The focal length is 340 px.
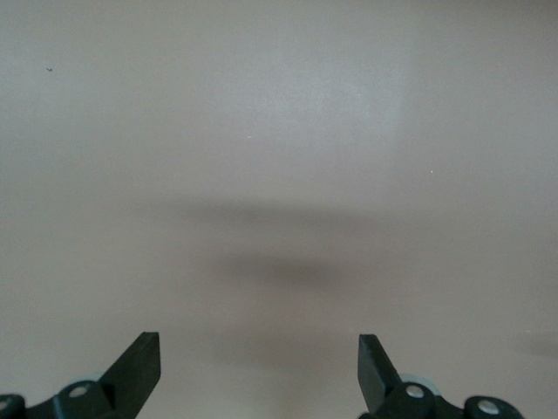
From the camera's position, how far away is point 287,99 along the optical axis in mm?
487

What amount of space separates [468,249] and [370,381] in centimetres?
46.4

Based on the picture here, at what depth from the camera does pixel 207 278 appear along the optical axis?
0.546 meters

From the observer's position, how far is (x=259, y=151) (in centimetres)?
50.3

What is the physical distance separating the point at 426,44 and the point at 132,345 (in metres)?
0.508

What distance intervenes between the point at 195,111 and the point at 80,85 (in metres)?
0.176

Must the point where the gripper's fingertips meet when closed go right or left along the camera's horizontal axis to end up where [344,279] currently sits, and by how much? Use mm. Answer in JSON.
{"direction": "right", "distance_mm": 110}

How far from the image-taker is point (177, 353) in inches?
22.59

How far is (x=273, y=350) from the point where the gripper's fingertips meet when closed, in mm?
434

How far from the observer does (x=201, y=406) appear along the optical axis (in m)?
0.592

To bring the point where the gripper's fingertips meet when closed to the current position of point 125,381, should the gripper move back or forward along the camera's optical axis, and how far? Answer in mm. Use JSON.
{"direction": "back", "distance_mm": 46}

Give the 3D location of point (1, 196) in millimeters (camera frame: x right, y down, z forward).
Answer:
(-448, -26, 536)

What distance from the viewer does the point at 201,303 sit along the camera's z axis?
0.555m

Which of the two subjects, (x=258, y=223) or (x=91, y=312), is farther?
(x=91, y=312)

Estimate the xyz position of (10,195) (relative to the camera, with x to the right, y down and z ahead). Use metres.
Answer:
(-0.432, -0.029, 0.534)

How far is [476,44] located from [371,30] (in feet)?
0.475

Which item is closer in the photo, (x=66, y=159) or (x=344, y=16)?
(x=344, y=16)

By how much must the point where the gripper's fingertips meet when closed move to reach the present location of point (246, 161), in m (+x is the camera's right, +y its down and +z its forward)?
(-0.043, -0.139, 0.343)

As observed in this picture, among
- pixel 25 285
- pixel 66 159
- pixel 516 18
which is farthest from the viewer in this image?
pixel 25 285

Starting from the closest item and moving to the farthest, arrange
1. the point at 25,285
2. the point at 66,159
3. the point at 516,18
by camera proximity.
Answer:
the point at 516,18 → the point at 66,159 → the point at 25,285

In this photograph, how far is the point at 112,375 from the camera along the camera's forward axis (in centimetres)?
11.3

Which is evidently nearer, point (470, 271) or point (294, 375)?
point (470, 271)

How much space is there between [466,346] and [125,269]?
57.1 centimetres

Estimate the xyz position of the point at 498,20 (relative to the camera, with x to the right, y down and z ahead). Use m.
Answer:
(0.293, -0.260, 0.453)

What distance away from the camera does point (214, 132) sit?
0.501 meters

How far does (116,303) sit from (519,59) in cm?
71.1

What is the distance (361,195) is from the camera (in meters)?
0.509
